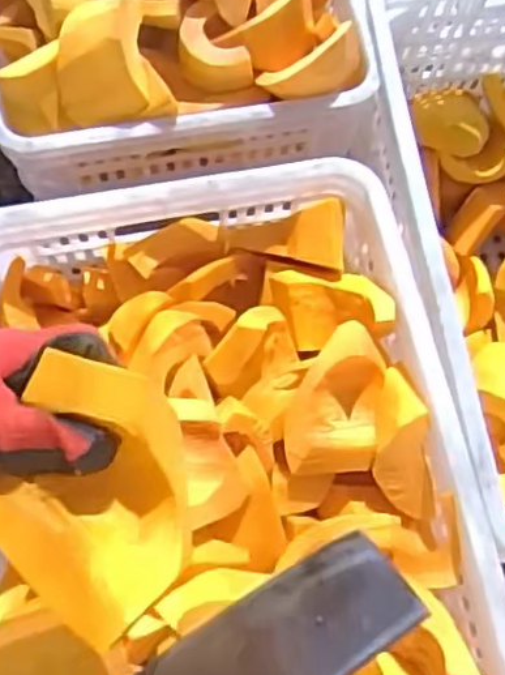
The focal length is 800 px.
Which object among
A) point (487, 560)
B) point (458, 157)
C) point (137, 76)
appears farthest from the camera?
point (458, 157)

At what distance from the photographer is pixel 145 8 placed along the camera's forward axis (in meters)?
0.664

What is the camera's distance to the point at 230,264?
66.0cm

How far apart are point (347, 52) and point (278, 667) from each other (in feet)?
1.499

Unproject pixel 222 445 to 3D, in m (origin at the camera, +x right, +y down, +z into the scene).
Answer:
(-0.021, 0.072, 0.576)

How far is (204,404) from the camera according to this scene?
0.589 metres

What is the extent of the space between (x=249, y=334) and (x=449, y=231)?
0.353 metres

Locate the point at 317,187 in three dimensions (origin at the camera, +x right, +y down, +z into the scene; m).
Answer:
(0.054, -0.124, 0.646)

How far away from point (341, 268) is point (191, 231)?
0.129 m

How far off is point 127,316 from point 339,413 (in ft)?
0.591

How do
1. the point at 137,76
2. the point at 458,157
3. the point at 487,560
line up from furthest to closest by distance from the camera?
the point at 458,157 → the point at 137,76 → the point at 487,560

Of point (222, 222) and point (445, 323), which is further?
point (222, 222)

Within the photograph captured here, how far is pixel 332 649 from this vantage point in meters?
0.395

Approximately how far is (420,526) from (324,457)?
9.5cm

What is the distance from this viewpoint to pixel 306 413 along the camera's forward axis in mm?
611

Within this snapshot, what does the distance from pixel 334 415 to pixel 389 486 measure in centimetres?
6.4

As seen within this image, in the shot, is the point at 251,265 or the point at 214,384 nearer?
the point at 214,384

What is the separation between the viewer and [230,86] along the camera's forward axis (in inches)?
26.52

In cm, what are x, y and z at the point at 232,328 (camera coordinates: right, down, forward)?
(-1.5, -0.9, 60.6)

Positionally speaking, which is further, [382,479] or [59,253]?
[59,253]

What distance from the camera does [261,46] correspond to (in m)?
0.673

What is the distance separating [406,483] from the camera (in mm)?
614

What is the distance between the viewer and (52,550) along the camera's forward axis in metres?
0.383
